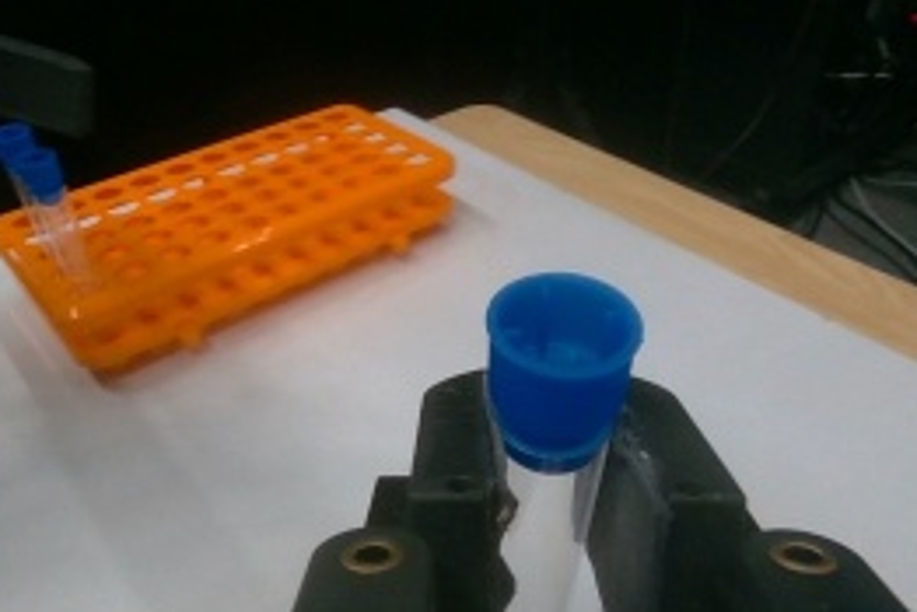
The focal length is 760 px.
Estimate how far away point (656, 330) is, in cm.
40.4
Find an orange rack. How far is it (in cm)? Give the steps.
Position in the image: (229, 225)
Edge pixels: (35, 302), (450, 164)
Apparent span = sqrt((450 - 35)**2 + (302 - 164)**2) = 437 px
True span ~ 23.4 cm
Distance from the camera = focal length * true span / apparent span = 760 * 23.4 / 437 = 40.7 cm
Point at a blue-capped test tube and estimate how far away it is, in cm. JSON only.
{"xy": [565, 323], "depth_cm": 7.1}
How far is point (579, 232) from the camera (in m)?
0.478
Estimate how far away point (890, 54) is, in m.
1.690
